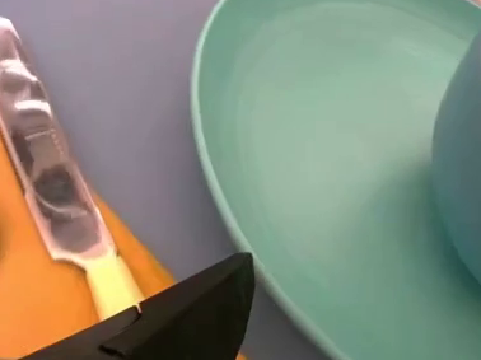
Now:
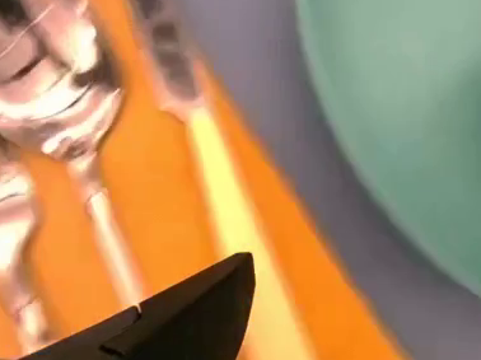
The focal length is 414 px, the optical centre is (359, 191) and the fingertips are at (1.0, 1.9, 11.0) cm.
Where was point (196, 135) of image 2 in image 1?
[94, 279]
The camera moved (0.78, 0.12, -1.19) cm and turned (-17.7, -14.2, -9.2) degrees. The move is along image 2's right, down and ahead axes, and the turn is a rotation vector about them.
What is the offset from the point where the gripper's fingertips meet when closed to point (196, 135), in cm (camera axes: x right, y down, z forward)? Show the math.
In image 1: (94, 279)
Lens distortion: too large to triangulate
Depth by eye ≈ 13.8 cm
Right of the camera = (x - centre x) · depth / focal length = (196 - 359) · 13.8 / 414 = -5.4 cm
Down from the camera = (y - centre y) · depth / focal length = (135 - 191) · 13.8 / 414 = -1.9 cm
From the fingertips = (right, down, depth) - fingertips = (-5.4, -1.9, 13.8) - (1.0, 1.9, 11.0) = (-6.4, -3.8, 2.8) cm
Between the fingers? no
